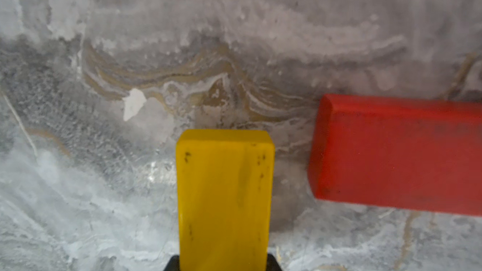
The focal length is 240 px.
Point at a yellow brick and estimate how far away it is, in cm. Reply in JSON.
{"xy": [217, 237], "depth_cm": 7.5}
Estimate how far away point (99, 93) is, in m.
0.09
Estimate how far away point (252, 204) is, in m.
0.07
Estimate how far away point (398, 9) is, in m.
0.07
